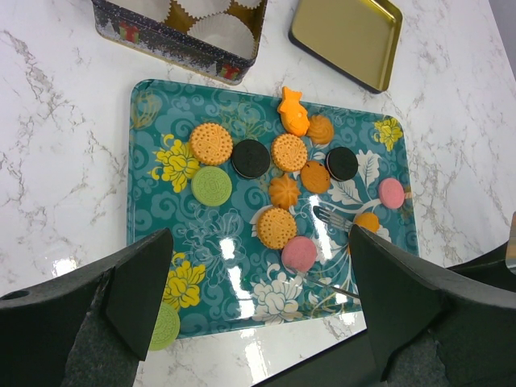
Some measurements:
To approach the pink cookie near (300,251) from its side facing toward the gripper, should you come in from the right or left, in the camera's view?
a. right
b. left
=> b
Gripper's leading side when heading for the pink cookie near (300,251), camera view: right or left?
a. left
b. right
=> b
